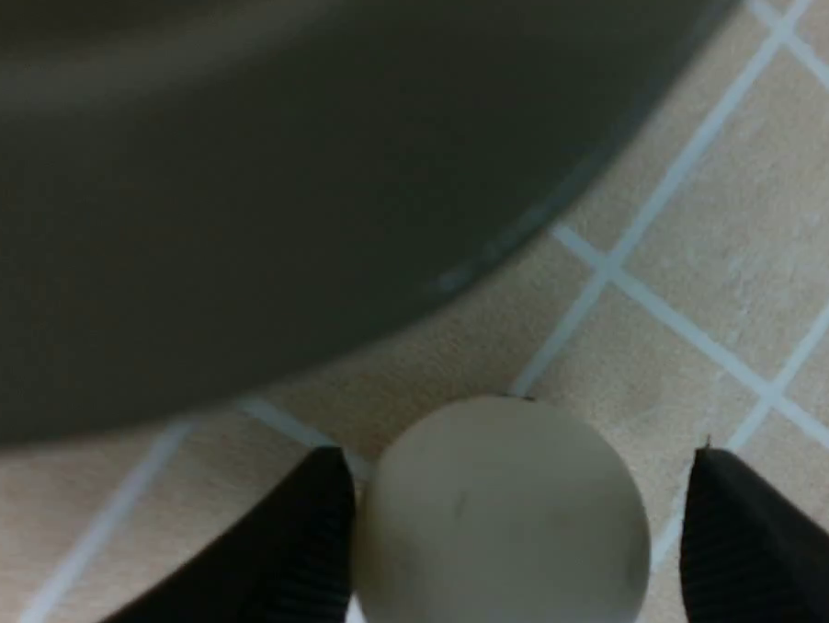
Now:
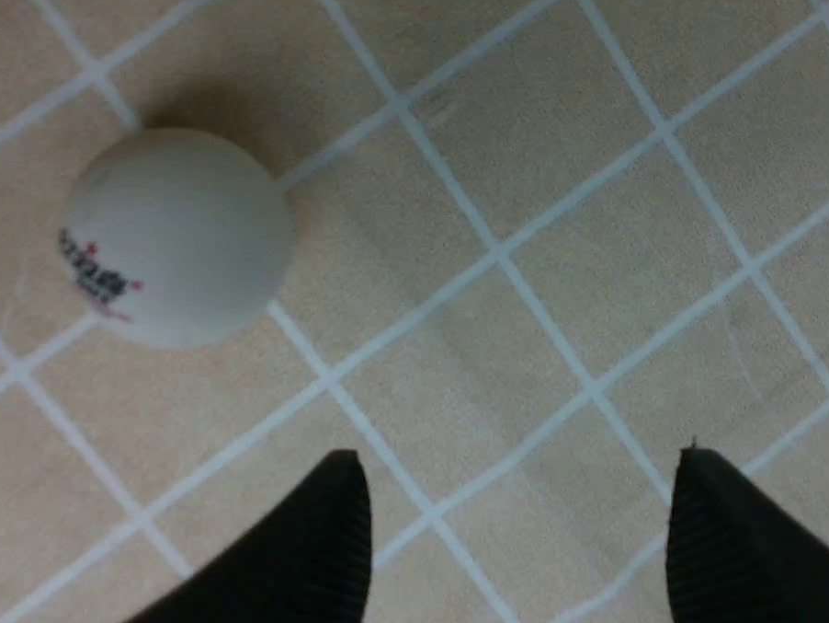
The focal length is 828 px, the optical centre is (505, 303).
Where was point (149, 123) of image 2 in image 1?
out of view
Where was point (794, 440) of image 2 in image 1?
out of view
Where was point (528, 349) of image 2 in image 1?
out of view
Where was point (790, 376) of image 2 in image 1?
out of view
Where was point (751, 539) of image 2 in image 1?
on the gripper
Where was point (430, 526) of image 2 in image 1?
out of view
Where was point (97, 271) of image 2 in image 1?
out of view
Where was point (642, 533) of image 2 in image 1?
out of view
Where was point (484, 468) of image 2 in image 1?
out of view
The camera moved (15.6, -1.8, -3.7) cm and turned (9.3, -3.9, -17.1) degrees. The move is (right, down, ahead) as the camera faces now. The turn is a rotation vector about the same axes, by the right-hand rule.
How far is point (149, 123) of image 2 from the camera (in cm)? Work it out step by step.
Same point in image 1: out of view, so can't triangulate
Depth by eye ≈ 16.7 cm
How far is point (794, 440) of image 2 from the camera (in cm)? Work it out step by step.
Same point in image 1: out of view, so can't triangulate
Depth by eye ≈ 19.9 cm
